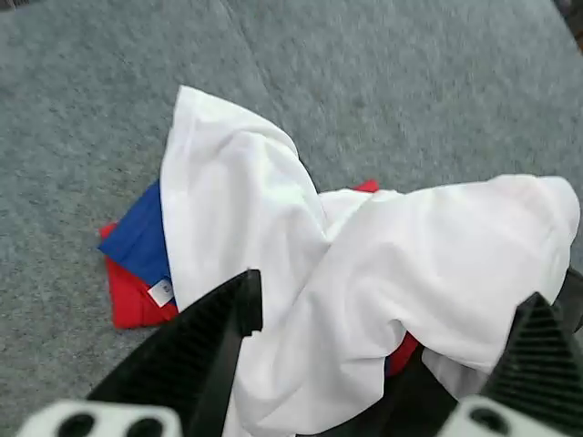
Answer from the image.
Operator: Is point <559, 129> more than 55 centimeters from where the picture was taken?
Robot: no
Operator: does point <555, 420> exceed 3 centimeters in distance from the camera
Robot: yes
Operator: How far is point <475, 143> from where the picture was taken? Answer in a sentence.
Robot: The distance from the camera to point <475, 143> is 35.7 centimeters.
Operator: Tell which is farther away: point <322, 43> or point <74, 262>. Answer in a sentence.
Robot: Between point <322, 43> and point <74, 262>, the one lying at greater depth is point <322, 43>.
